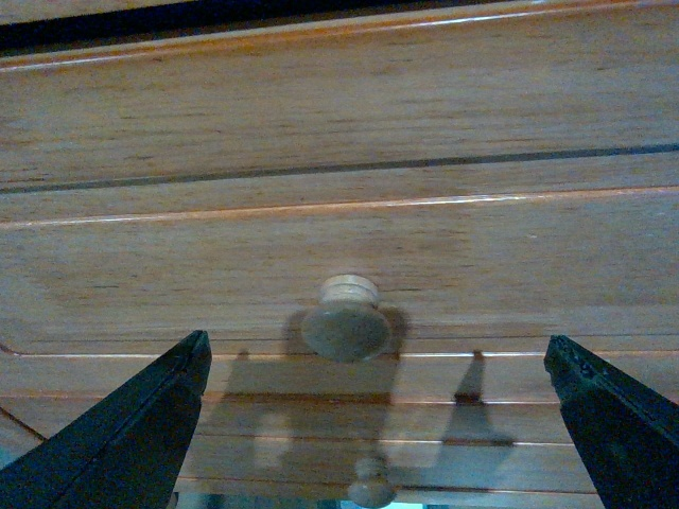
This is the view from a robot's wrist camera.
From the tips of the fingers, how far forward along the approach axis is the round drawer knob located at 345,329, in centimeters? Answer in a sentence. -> The along-axis distance from the fingertips to the round drawer knob located at 345,329 works out to 1.1 centimeters.
